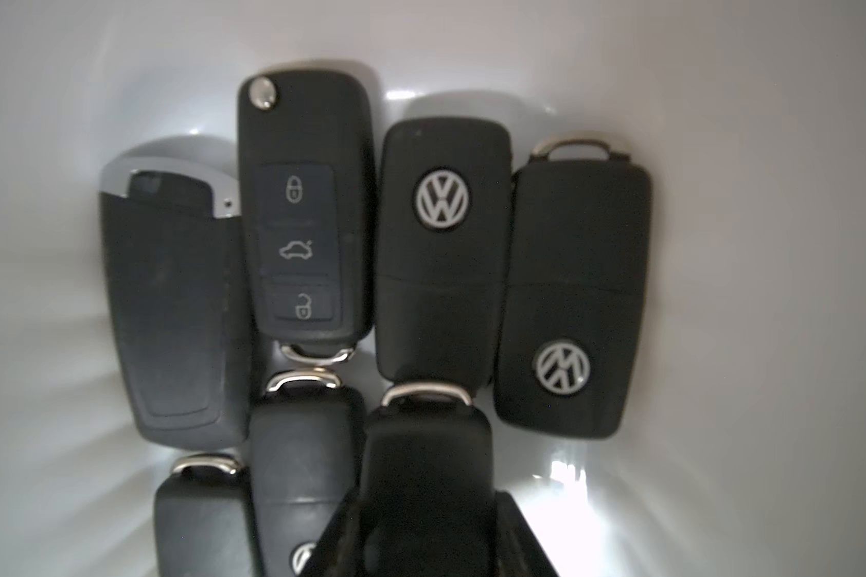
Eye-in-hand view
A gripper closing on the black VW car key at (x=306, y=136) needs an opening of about 1.3 inches.
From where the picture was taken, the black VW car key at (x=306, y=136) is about 3.1 inches away.
